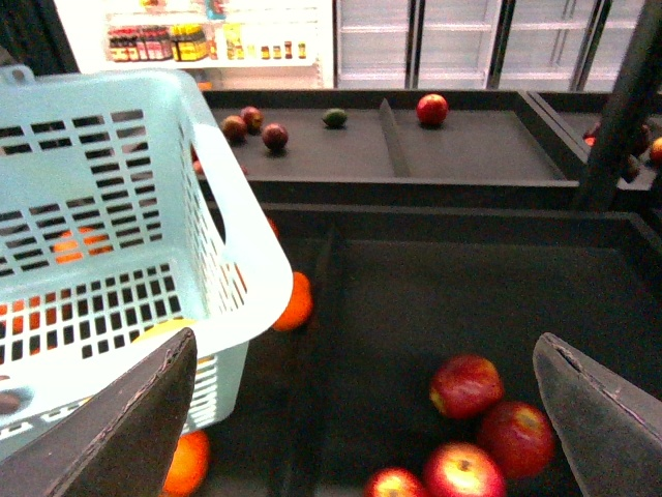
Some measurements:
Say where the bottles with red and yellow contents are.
They are standing on a white shelf in the background.
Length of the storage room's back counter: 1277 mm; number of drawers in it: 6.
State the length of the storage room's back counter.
1277 mm
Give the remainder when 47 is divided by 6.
5
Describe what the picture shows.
A pale slotted plastic basket and scattered red and orange fruit are on a dark divided display, with bottles on a white shelf behind.
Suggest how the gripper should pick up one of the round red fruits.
Grip it gently around its sides.
Would you say the lone apple at pixel <432, 108> sits under 700 millimetres away from the camera?
No.
